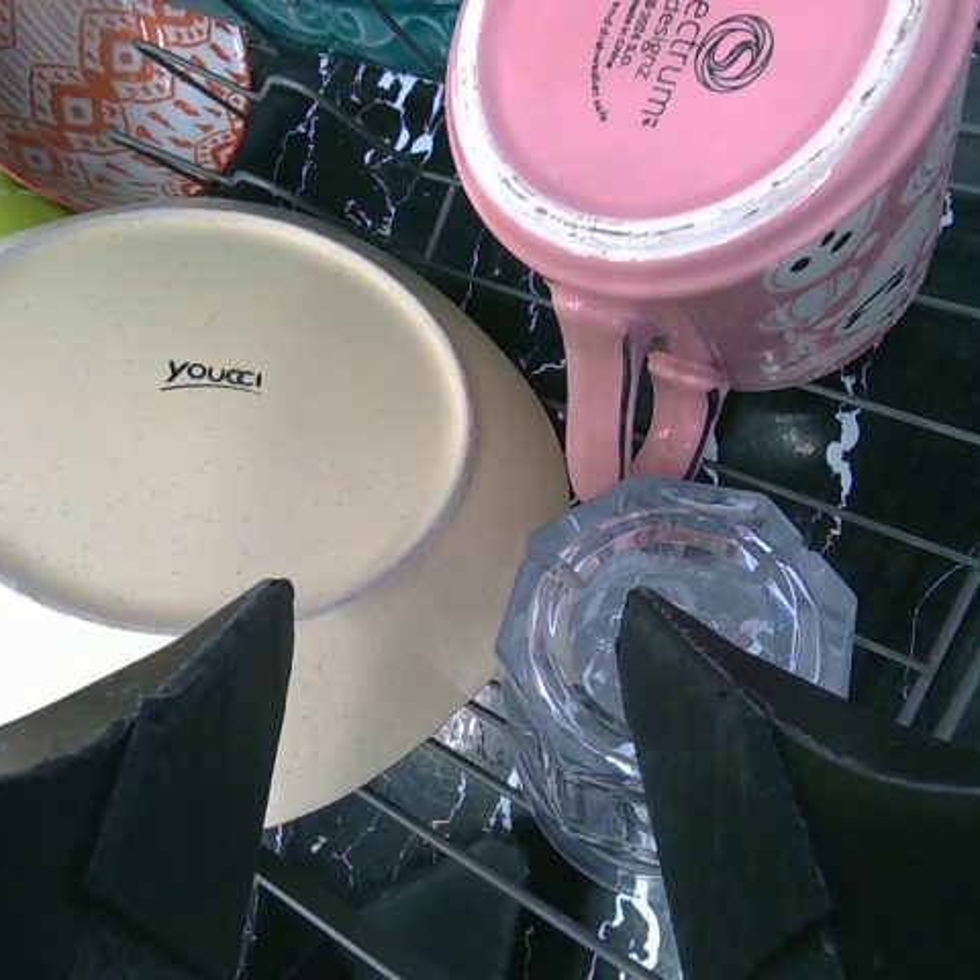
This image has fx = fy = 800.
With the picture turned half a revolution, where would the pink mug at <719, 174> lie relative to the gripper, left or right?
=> left
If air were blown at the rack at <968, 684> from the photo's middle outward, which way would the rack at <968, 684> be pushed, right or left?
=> right
